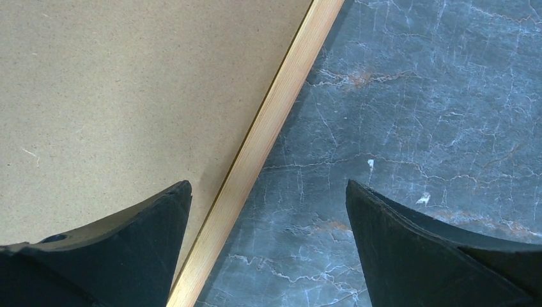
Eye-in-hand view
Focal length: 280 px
(1) Distance of the point at (x=99, y=125) from the lens?
1. 35.1 cm
2. 16.3 cm
3. 161.9 cm
4. 75.4 cm
Solution: 2
(2) what is distance of the point at (x=334, y=273) to the camera
1. 41.1 cm
2. 4.4 cm
3. 19.5 cm
4. 9.2 cm
Solution: 3
(3) Which one is more distant from the lens: the point at (x=35, y=55) or the point at (x=442, y=280)?
1. the point at (x=442, y=280)
2. the point at (x=35, y=55)
Solution: 2
(4) How far is the point at (x=442, y=280) located from the point at (x=390, y=12)?
1. 8.2 cm
2. 2.0 cm
3. 16.5 cm
4. 4.0 cm
Solution: 3
